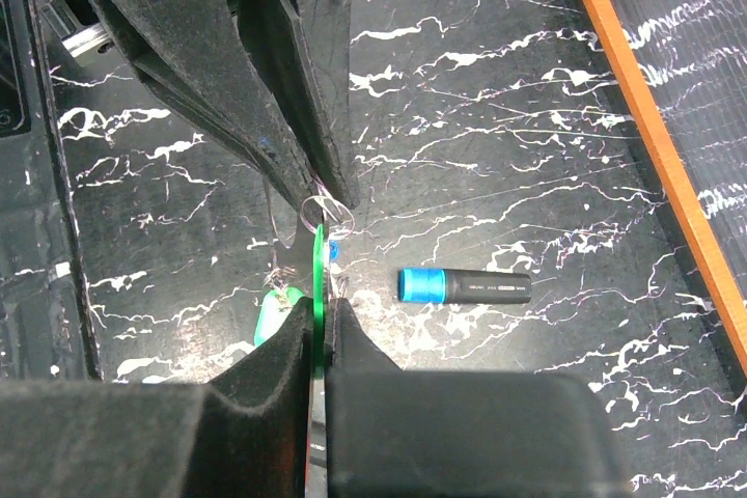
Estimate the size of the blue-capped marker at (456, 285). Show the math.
True size: about 10.7 cm
Endpoints: (398, 285), (530, 285)
Size in pixels = 530 - 398 = 132 px
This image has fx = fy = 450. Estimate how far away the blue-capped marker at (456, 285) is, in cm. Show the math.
Depth = focal length * true size / size in pixels = 450 * 10.7 / 132 = 36.5 cm
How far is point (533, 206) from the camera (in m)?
0.381
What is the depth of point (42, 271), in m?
0.337
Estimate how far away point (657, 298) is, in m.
0.378
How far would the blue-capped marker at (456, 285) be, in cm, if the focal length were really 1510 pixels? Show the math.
Depth = focal length * true size / size in pixels = 1510 * 10.7 / 132 = 122.4 cm
